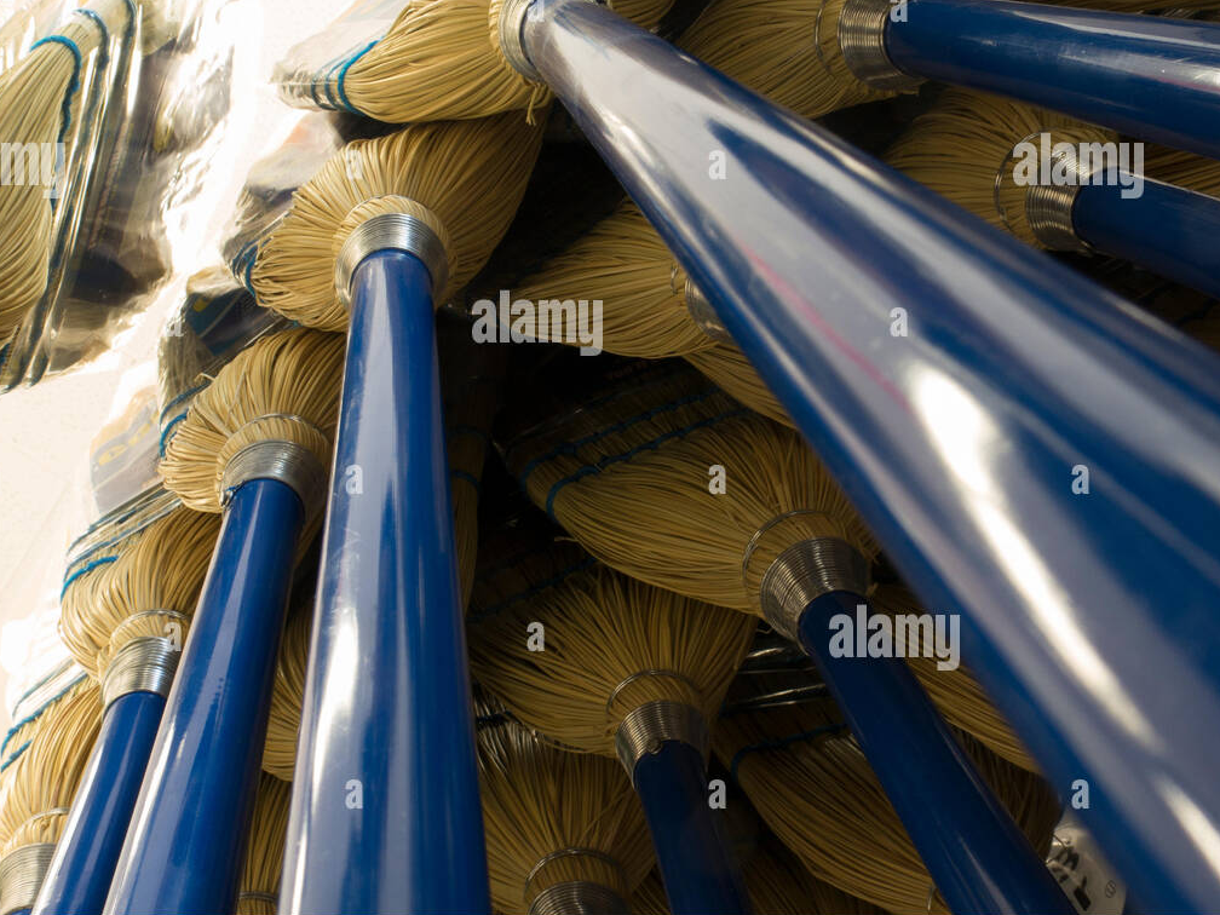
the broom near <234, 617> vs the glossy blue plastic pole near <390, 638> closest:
the glossy blue plastic pole
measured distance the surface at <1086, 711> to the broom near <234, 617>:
411 mm
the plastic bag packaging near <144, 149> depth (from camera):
981 mm
